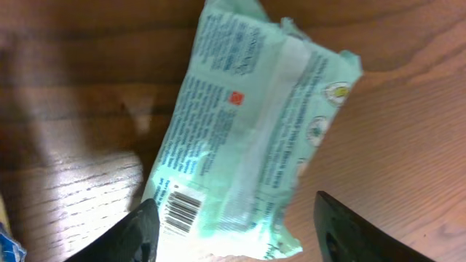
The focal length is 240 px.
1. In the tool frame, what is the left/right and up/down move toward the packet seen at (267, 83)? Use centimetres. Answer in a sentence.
To line the gripper up with the packet seen at (267, 83) in its own frame, it should move 1.5 centimetres right and 4.9 centimetres up.
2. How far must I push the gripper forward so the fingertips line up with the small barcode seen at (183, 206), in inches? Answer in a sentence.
Looking down the gripper's axis, the fingertips are behind the small barcode seen at (183, 206) by 0.3 inches.
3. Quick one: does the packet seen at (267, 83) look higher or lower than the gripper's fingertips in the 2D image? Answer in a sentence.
In the 2D image, the packet seen at (267, 83) appears higher than the gripper's fingertips.
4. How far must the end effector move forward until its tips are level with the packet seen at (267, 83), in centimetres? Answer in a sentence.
For the fingertips to be even with the packet seen at (267, 83), the arm must advance 2.2 centimetres.
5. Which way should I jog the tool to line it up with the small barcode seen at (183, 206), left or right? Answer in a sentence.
To line up with the small barcode seen at (183, 206), the gripper must shift left.
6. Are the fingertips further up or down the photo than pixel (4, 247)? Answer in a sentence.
The fingertips are further up in the photo.
